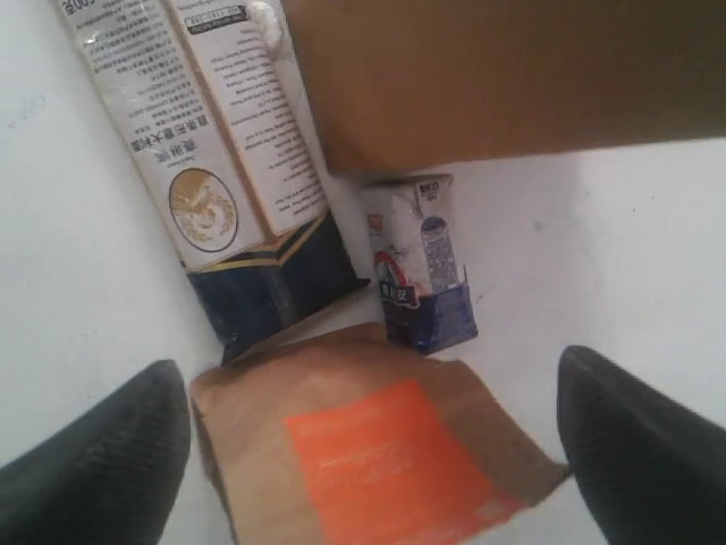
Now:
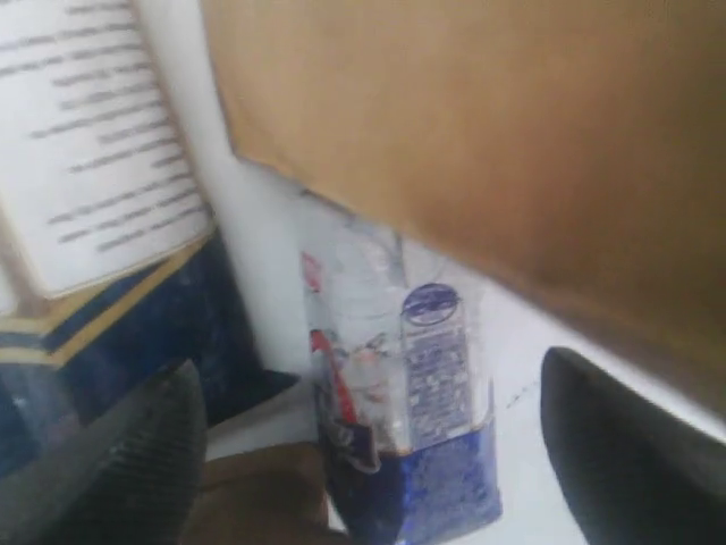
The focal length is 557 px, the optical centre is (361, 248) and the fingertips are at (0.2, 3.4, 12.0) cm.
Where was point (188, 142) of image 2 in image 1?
[315, 168]
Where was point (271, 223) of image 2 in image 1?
[350, 204]
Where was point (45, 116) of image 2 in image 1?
[273, 159]
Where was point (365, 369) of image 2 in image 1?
[408, 258]
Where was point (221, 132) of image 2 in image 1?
[324, 164]
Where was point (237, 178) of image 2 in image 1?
[333, 184]
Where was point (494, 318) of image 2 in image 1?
[462, 236]
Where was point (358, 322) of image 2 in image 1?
[403, 237]
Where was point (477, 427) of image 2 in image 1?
[460, 284]
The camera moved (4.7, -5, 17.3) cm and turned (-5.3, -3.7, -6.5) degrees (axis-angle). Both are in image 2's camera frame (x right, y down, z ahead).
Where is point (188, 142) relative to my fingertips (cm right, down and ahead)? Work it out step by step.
Match in image 1: (315, 168)
Lens distortion: small
With the camera's turn undone = (315, 168) rotated by (5.3, 3.7, 6.5) degrees = (363, 112)
Parallax in x = 363 − 188 = 175 px
Pixels from centre = 363 − 361 = 2 px
Depth = (focal length × move right − pixels from centre × move ahead) ÷ parallax = (557 × 4.7 − 2 × 17.3) ÷ 175 = (2617.9 − 34.6) ÷ 175 = 2583.3 ÷ 175 = 14.8 cm
Right of the camera = (x − centre x) × depth ÷ focal length = (188 − 361) × 14.8 ÷ 557 = -4.6 cm
Down from the camera = (y − centre y) × depth ÷ focal length = (142 − 248) × 14.8 ÷ 557 = -2.8 cm
From the fingertips = (right, down, depth) − fingertips = (-4.6, -2.8, 14.8) − (0.2, 3.4, 12.0) = (-4.8, -6.2, 2.8) cm
Between the fingers? no
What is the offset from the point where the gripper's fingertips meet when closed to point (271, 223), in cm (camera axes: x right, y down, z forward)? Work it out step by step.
Match in image 1: (350, 204)
Lens distortion: small
With the camera's turn undone = (350, 204) rotated by (5.3, 3.7, 6.5) degrees = (394, 153)
Parallax in x = 394 − 271 = 123 px
Pixels from centre = 394 − 361 = 33 px
Depth = (focal length × move right − pixels from centre × move ahead) ÷ parallax = (557 × 4.7 − 33 × 17.3) ÷ 123 = (2617.9 − 570.9) ÷ 123 = 2047 ÷ 123 = 16.6 cm
Right of the camera = (x − centre x) × depth ÷ focal length = (271 − 361) × 16.6 ÷ 557 = -2.7 cm
Down from the camera = (y − centre y) × depth ÷ focal length = (223 − 248) × 16.6 ÷ 557 = -0.7 cm
From the fingertips = (right, down, depth) − fingertips = (-2.7, -0.7, 16.6) − (0.2, 3.4, 12.0) = (-2.9, -4.1, 4.6) cm
Between the fingers? no
